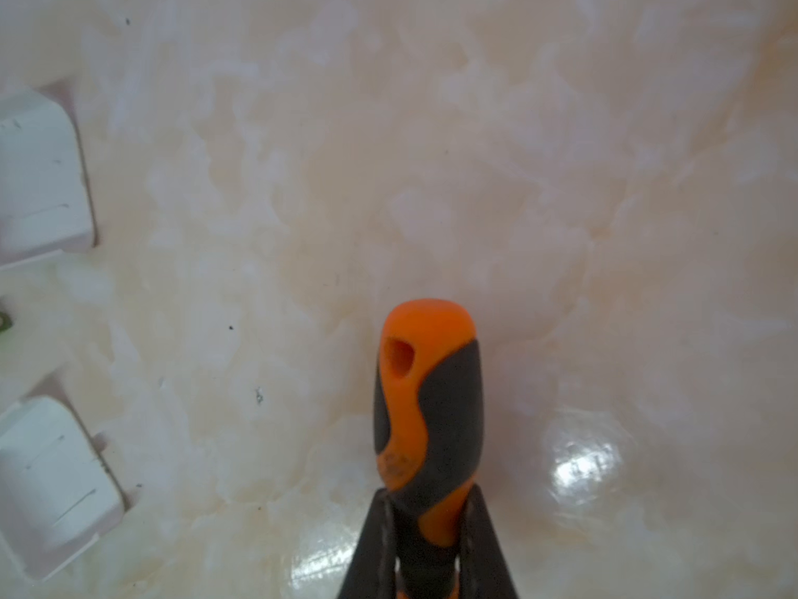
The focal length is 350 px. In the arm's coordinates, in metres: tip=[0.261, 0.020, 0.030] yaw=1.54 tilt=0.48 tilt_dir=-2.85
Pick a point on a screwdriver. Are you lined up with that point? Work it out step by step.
Screwdriver: pixel (427, 395)
Going straight down, the gripper lands at: (418, 509)
Gap right in the image ≈ 0.006 m
Gap up in the image ≈ 0.034 m
Image right, in the arm's axes = (cos(yaw), sin(yaw)) = (cos(1.54), sin(1.54)) = (0.031, 1.000)
Image up, in the arm's axes = (-sin(yaw), cos(yaw)) = (-1.000, 0.031)
Move = gap right × image right + gap up × image up = 0.006 × (0.031, 1.000) + 0.034 × (-1.000, 0.031) = (-0.034, 0.007) m
New position = tip + move = (0.261, 0.020) + (-0.034, 0.007) = (0.227, 0.027) m
Length of the move = √((-0.034)² + 0.007²) = 0.035 m
Lined up (within 0.02 m)? 0.035 ≥ 0.02, so no
